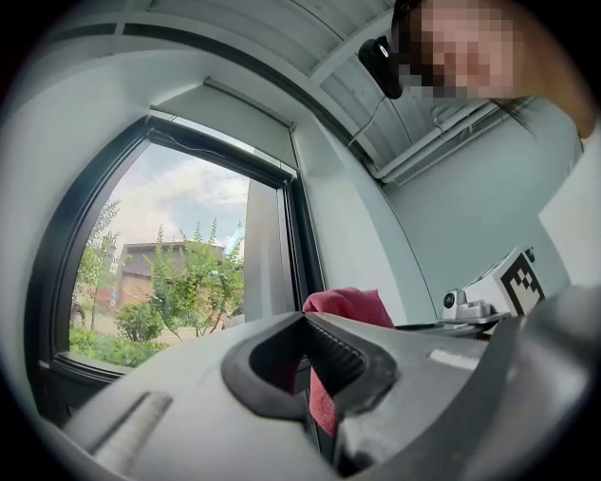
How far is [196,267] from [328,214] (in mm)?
2486

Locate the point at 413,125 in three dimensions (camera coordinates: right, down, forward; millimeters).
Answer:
(1422, -1453, 1226)

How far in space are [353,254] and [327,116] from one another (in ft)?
4.783

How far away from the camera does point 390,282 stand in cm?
31.8

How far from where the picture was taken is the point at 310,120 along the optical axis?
799 millimetres

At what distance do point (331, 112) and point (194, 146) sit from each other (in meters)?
1.198

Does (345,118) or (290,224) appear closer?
(290,224)

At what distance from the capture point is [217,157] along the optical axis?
48.7 cm

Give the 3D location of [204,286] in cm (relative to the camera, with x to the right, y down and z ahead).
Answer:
(-161.5, 78.5, 209.4)

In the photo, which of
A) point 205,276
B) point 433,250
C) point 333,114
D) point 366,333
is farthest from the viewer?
point 205,276

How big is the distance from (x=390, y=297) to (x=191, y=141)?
841 mm

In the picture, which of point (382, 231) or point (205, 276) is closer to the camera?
point (382, 231)

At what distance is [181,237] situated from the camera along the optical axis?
194.1 cm

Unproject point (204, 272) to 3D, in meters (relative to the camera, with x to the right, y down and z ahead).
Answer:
(-1.614, 0.545, 2.126)

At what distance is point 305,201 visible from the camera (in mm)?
640

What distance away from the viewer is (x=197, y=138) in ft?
1.383

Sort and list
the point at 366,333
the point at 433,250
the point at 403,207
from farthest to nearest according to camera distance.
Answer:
1. the point at 403,207
2. the point at 433,250
3. the point at 366,333

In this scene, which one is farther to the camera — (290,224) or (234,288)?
(234,288)

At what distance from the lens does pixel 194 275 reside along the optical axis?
2.029 m

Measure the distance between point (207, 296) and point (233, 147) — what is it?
2424 millimetres

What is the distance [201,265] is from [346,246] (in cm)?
251.8

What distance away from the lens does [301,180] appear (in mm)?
702

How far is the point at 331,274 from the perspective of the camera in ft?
1.522
